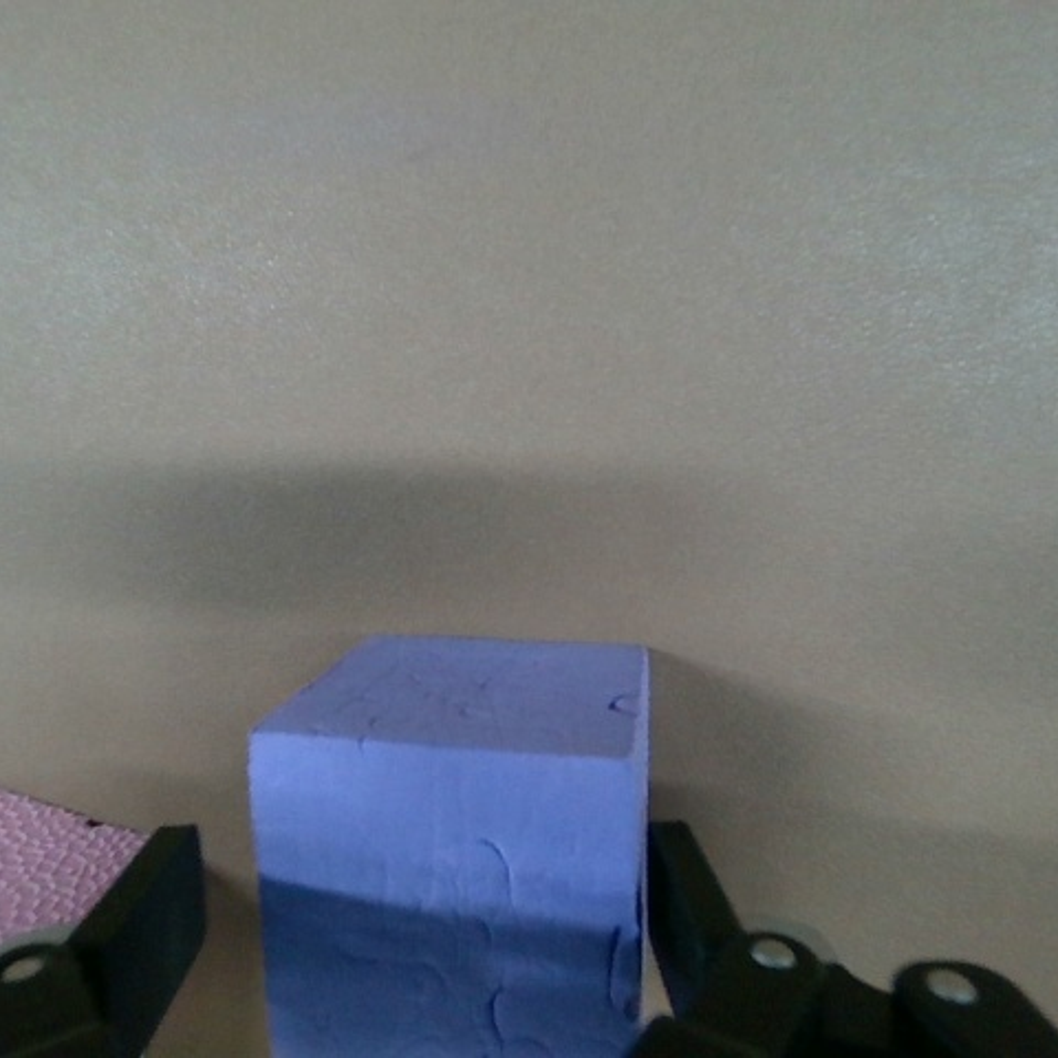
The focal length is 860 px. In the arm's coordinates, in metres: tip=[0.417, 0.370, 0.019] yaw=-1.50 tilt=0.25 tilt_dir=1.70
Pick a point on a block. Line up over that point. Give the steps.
Block: at (446, 840)
Where the gripper would land: (424, 843)
Offset right in the image ≈ 0.014 m
Offset up in the image ≈ 0.019 m
Image right, in the arm's axes = (cos(yaw), sin(yaw)) = (cos(-1.50), sin(-1.50)) = (0.071, -0.997)
Image up, in the arm's axes = (-sin(yaw), cos(yaw)) = (0.997, 0.071)
Move = offset right · image right + offset up · image up = 0.014 · (0.071, -0.997) + 0.019 · (0.997, 0.071) = (0.020, -0.013) m
New position = tip + move = (0.417, 0.370) + (0.020, -0.013) = (0.437, 0.357) m
Length of the move = √(0.020² + (-0.013)²) = 0.024 m
Already lined up (within 0.02 m)? 0.024 ≥ 0.02, so no
